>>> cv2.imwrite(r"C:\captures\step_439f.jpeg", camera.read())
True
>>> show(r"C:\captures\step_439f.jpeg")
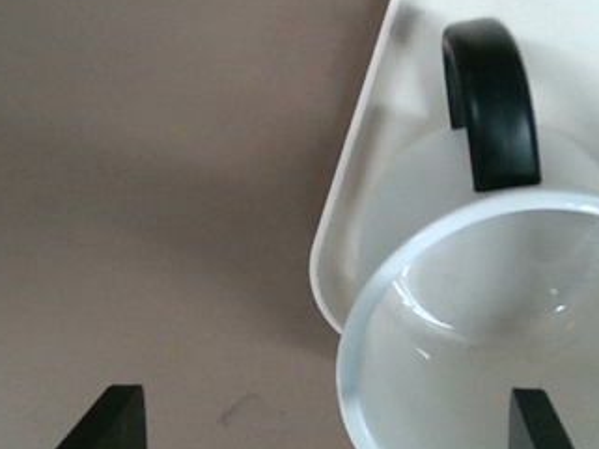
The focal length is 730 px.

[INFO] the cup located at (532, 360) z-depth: 24 cm
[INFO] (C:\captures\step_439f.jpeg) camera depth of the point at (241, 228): 26 cm
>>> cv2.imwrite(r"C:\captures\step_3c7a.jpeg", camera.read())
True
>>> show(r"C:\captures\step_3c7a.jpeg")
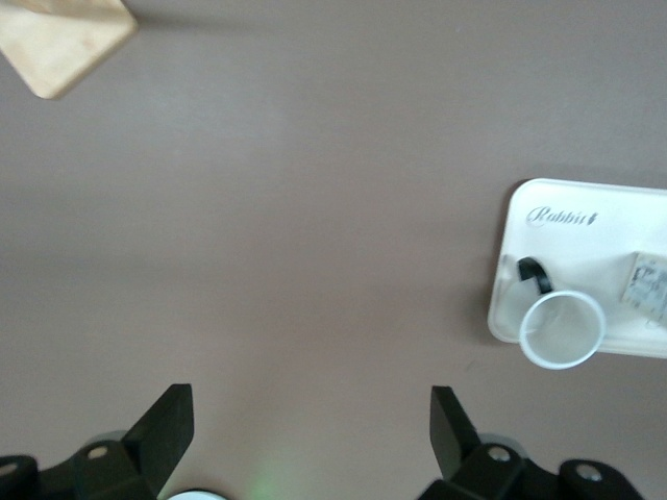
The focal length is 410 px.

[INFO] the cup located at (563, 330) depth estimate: 53 cm
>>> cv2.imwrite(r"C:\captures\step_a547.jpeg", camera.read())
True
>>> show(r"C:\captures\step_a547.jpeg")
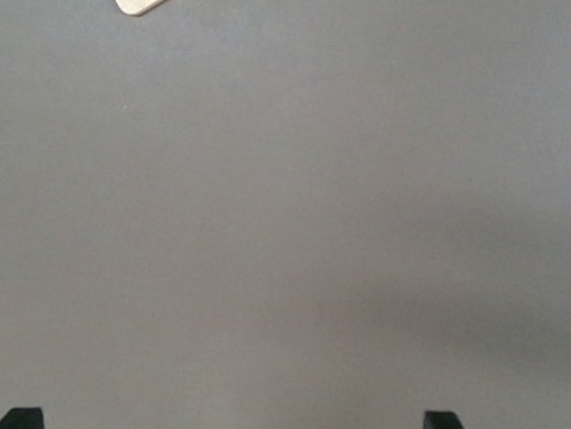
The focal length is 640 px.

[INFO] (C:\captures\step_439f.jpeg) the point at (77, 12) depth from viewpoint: 23 cm
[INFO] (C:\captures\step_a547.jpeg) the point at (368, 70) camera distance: 63 cm
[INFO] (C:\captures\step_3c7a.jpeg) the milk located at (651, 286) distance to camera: 50 cm
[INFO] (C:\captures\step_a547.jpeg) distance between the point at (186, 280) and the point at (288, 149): 18 cm
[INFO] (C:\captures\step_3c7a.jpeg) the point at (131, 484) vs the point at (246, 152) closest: The point at (131, 484)
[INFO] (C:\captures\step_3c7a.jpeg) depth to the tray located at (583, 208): 52 cm
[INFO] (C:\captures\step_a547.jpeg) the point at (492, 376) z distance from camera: 67 cm
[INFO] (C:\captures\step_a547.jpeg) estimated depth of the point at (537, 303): 66 cm
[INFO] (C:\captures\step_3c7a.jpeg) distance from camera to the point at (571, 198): 51 cm
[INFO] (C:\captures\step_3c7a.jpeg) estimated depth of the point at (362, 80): 50 cm
